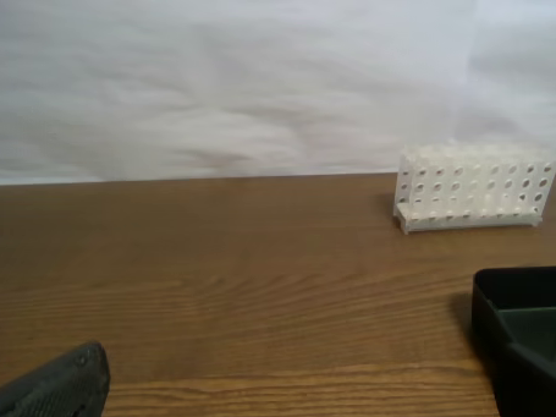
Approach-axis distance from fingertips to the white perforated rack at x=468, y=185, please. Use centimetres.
36.7 cm.
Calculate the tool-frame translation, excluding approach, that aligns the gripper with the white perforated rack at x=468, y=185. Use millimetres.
188 mm to the right, then 92 mm down.
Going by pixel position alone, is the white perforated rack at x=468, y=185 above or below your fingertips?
Above.
